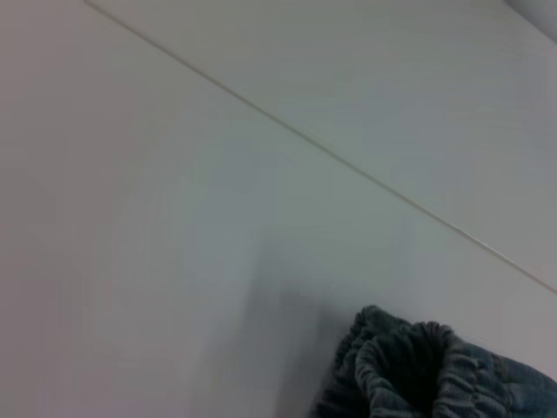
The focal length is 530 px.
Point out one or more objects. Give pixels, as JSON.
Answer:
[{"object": "ruched waist", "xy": [417, 361]}]

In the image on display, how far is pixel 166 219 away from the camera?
0.807 ft

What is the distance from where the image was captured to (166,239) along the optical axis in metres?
0.240

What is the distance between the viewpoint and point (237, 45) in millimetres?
354

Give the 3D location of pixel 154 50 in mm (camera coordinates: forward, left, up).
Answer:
(307, 68, 93)

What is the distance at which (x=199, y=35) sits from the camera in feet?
1.108

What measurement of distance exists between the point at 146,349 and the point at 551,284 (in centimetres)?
32.6

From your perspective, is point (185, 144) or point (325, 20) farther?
point (325, 20)

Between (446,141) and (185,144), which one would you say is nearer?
(185,144)

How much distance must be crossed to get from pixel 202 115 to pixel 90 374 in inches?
6.14

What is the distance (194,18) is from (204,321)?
21.0 centimetres

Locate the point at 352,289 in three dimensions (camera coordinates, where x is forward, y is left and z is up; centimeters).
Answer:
(28.6, -4.3, -4.2)

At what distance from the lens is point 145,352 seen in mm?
208

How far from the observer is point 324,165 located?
33.4 centimetres

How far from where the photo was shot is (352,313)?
275 millimetres

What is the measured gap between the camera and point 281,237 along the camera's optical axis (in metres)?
0.279

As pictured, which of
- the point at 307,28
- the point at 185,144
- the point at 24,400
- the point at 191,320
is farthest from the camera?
the point at 307,28

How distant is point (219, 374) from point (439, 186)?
0.807ft
